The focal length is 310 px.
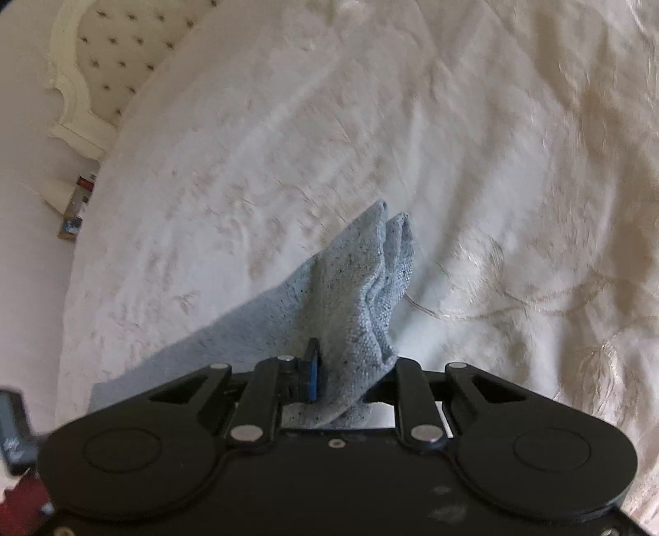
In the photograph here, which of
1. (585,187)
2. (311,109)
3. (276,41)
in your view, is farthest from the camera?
(276,41)

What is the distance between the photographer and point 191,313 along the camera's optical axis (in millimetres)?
305

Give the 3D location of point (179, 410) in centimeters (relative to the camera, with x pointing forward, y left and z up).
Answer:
(6.1, 3.7, -3.1)

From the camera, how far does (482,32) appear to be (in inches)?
7.34

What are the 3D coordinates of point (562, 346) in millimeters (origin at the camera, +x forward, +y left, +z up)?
(128, -120, -36)

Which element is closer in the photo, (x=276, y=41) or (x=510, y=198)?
(x=510, y=198)

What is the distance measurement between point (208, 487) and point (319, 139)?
0.897ft

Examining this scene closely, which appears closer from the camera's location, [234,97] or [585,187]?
[585,187]

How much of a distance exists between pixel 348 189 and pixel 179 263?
24.1 centimetres

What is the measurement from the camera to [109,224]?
68.3 cm

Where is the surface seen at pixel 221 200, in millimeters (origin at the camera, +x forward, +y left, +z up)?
(328, 132, 90)

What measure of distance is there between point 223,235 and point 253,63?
33.7cm

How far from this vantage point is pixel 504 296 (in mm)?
153

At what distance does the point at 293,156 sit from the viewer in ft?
0.902

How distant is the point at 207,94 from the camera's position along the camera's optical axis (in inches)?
19.44

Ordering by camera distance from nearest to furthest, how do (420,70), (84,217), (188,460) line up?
(188,460) → (420,70) → (84,217)

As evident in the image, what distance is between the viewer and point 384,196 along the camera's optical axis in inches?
8.27

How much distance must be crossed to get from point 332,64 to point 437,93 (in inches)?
6.00

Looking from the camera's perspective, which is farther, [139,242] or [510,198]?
[139,242]

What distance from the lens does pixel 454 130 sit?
7.41 inches

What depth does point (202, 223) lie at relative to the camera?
33.9 cm

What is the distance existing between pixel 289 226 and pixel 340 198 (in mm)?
51
